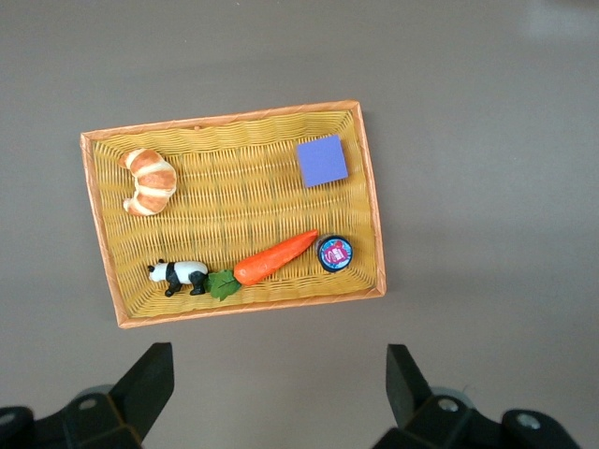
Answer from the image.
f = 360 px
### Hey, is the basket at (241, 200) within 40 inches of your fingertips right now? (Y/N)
Y.

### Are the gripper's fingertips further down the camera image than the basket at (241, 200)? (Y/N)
Y.

